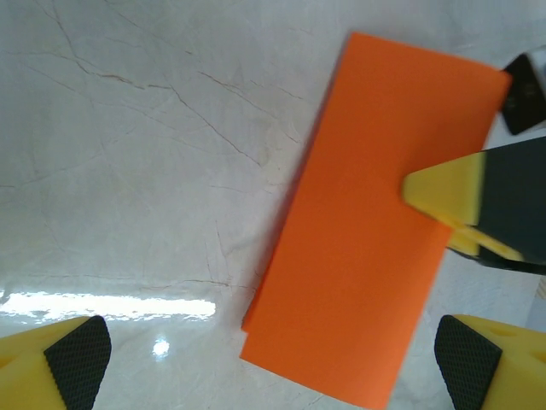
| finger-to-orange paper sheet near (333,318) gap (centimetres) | 10 |
